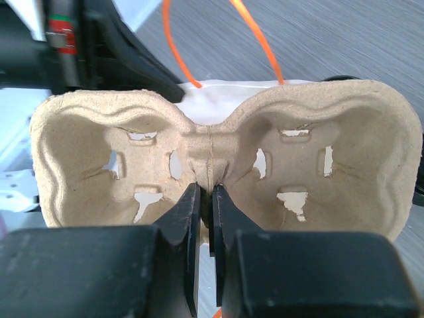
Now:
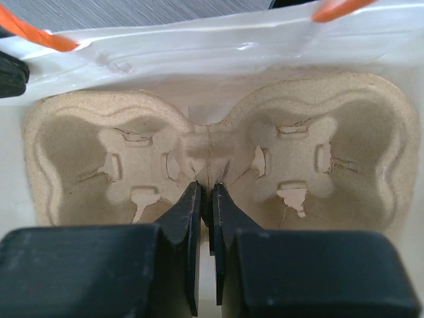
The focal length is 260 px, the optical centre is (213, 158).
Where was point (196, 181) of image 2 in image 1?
moved
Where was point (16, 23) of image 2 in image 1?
moved
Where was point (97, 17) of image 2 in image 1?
hidden
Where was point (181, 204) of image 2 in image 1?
on the gripper
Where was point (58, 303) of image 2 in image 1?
on the gripper
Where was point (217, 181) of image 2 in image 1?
moved
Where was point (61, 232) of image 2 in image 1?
on the gripper
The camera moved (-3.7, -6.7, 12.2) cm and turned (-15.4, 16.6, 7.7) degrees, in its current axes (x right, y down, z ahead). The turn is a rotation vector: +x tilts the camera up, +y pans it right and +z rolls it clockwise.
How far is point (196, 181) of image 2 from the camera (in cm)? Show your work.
Same point in image 1: it moved, so can't triangulate
Estimated depth: about 14.1 cm
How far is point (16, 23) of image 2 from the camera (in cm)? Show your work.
Same point in image 1: it moved, so can't triangulate
Estimated depth: about 6.5 cm
